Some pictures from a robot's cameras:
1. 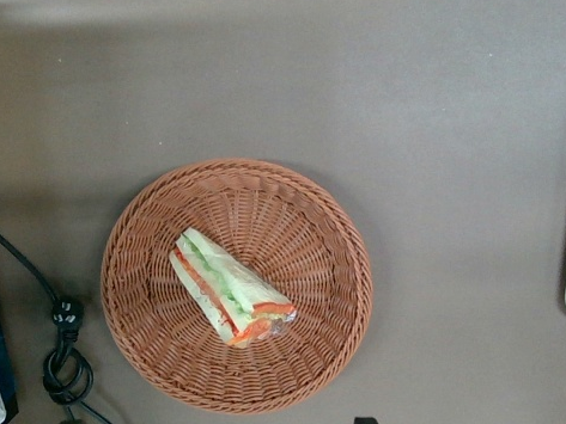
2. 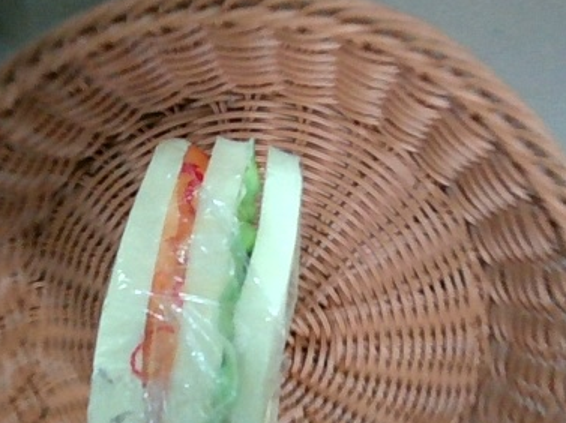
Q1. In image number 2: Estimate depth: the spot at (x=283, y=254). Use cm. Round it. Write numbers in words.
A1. Thirteen centimetres

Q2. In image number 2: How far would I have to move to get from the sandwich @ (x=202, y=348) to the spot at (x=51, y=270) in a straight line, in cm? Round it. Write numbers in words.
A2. Seventeen centimetres

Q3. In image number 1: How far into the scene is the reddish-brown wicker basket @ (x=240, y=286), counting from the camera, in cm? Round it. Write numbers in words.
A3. Forty-six centimetres

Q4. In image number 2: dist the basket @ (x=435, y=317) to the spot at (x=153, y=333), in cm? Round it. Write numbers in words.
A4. Seventeen centimetres

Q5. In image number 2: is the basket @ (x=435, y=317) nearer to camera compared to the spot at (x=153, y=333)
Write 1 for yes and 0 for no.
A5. 0

